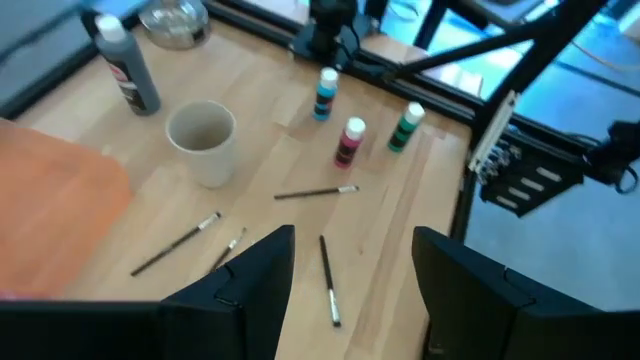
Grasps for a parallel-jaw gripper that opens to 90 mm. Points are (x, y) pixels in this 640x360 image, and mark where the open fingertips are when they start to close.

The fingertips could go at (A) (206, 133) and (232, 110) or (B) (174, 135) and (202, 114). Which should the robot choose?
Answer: A

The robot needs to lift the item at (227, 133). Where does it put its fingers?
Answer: [[169, 153], [239, 151]]

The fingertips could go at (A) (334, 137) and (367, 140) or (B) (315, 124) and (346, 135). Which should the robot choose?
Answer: A

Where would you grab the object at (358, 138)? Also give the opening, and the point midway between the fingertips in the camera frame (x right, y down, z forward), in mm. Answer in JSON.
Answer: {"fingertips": [[336, 132], [366, 143]], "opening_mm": 52, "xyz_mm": [45, -72, 516]}

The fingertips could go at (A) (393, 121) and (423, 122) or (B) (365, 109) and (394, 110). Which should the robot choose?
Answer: A

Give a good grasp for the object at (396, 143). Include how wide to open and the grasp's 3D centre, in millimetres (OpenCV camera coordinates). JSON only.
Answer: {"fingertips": [[395, 115], [422, 130]], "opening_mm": 53, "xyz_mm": [147, -103, 551]}

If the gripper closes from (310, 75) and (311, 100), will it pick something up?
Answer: No

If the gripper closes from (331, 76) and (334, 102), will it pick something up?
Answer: Yes

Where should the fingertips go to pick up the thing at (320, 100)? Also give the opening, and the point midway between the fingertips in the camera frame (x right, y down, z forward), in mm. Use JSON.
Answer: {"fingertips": [[312, 85], [341, 92]], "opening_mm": 51, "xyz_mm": [7, -163, 560]}

